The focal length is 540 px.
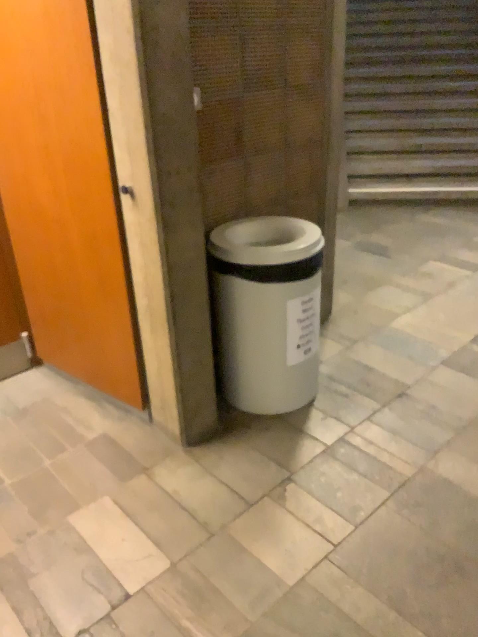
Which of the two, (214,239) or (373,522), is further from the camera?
(214,239)

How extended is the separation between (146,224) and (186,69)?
0.49 metres

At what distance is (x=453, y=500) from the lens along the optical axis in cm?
180

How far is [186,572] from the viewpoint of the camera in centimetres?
160

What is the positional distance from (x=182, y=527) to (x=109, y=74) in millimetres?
1436

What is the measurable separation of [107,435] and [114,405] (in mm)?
179

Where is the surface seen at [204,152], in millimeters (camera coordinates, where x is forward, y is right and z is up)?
(2127, -134, 634)

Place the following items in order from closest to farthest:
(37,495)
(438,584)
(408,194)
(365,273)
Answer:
(438,584) → (37,495) → (365,273) → (408,194)

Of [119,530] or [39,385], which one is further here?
[39,385]

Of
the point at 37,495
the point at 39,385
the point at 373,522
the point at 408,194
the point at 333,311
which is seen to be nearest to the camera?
the point at 373,522

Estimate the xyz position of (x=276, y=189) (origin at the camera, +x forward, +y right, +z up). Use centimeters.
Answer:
(248, 18, 57)

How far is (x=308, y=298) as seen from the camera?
209 centimetres

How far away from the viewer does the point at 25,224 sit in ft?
7.51

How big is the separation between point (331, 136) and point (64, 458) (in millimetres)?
1860

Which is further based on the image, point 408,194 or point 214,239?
point 408,194

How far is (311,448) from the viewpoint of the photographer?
2070mm

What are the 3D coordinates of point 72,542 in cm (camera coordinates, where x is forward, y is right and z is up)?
(171, -53, -74)

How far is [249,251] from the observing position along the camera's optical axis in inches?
82.4

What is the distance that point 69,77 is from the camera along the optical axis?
173cm

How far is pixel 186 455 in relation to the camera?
6.78ft

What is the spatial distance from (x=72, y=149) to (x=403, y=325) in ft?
6.27

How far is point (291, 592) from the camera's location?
60.2 inches

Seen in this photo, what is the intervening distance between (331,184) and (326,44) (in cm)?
64
